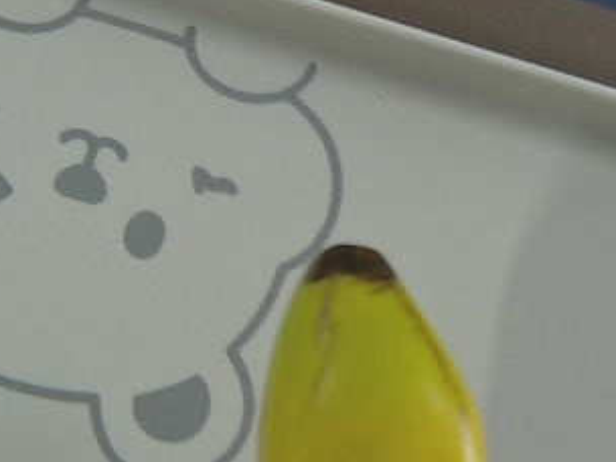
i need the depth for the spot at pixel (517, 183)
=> 214 mm.
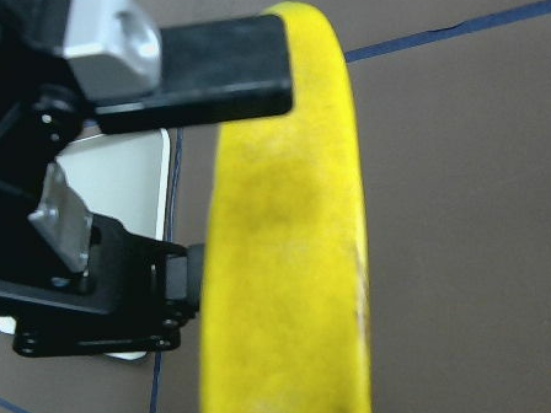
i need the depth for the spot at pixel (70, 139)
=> 125 mm.
